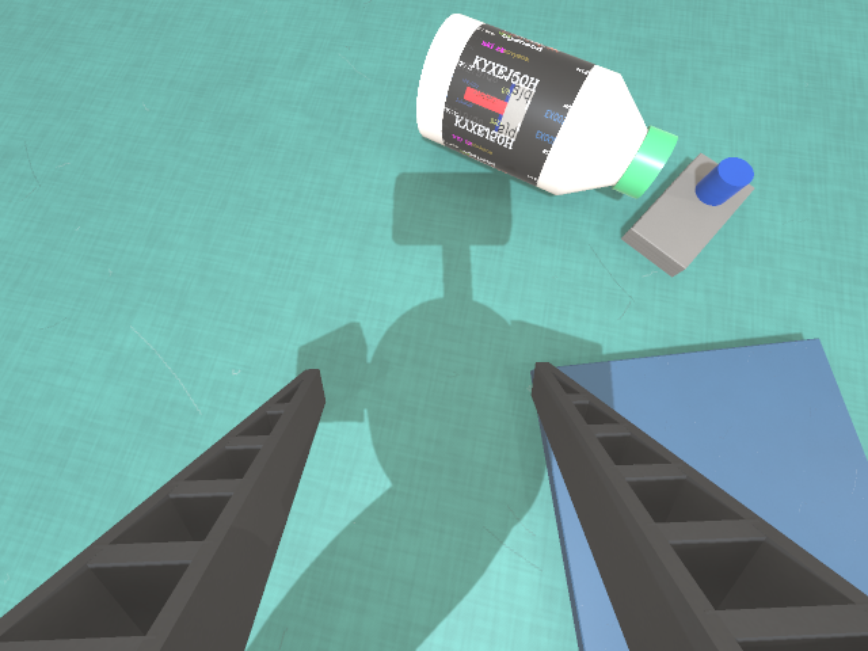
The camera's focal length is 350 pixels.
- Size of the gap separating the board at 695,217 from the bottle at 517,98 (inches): 0.4 inches
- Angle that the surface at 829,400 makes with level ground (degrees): 0 degrees
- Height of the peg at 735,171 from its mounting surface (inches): 0.6 inches
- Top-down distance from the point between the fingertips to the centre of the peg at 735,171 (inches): 7.1 inches
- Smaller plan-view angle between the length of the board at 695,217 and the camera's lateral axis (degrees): 46 degrees
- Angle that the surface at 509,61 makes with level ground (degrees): 11 degrees
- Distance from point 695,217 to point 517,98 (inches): 4.4 inches
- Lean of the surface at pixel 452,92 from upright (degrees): 39 degrees
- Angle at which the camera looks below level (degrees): 75 degrees
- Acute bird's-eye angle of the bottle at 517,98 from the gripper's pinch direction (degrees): 31 degrees
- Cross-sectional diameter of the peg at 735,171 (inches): 0.7 inches
